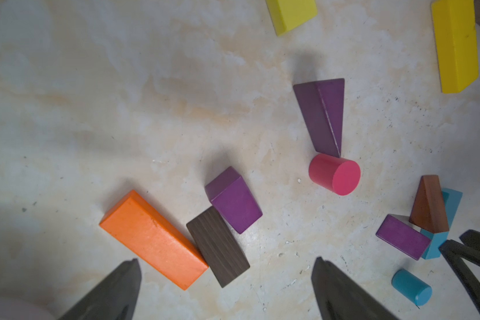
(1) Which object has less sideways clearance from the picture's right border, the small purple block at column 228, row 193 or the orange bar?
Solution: The small purple block.
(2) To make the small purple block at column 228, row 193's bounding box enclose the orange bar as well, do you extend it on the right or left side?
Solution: Left.
